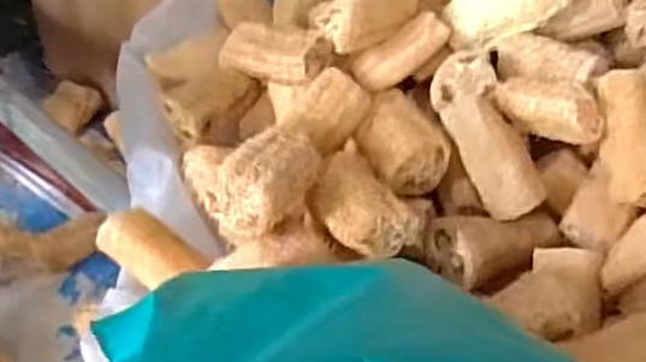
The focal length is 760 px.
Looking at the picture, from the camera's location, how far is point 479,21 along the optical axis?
765mm

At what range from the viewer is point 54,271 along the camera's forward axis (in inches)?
40.92

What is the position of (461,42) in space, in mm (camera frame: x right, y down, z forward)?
(145, -145, 784)

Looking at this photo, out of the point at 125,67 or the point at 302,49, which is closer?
the point at 302,49

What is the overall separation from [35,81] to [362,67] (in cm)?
76.0

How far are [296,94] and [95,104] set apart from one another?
60.9 cm

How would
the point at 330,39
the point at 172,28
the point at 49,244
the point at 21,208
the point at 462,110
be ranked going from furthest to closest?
the point at 21,208, the point at 49,244, the point at 172,28, the point at 330,39, the point at 462,110

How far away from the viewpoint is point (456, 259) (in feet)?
2.164

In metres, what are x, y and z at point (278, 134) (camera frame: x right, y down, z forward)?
(-0.038, -0.041, 0.655)

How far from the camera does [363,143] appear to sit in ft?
2.456

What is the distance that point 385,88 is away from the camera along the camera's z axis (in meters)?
0.764

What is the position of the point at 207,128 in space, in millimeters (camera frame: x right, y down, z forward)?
(-126, -58, 834)

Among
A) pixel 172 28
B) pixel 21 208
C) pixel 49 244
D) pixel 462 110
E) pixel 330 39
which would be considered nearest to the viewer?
pixel 462 110

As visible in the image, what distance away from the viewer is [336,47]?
73.6 cm

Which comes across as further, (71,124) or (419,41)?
(71,124)

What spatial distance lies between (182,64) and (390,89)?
313 millimetres

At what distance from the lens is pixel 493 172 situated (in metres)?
0.667

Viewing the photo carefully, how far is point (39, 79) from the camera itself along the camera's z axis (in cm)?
131.2

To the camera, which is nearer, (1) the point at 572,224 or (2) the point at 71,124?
(1) the point at 572,224

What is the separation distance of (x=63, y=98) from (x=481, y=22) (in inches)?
29.13

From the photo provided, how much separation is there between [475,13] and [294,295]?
0.514 meters

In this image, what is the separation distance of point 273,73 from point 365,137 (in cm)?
10.9

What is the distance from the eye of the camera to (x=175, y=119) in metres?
0.822
